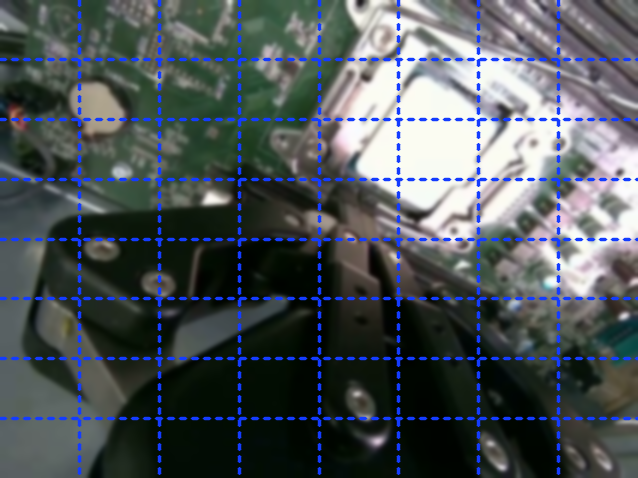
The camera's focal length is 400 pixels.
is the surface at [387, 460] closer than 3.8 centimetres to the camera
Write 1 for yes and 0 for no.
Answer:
0
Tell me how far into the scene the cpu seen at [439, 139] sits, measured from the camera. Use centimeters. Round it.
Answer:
Approximately 15 centimetres
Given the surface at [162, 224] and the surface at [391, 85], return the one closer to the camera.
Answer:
The surface at [162, 224]
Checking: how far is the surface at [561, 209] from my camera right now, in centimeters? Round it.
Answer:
Approximately 16 centimetres
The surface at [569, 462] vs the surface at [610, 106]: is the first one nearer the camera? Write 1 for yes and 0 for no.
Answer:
1
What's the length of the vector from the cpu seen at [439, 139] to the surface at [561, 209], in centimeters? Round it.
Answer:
Approximately 6 centimetres
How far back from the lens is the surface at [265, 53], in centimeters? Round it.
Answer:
Approximately 14 centimetres
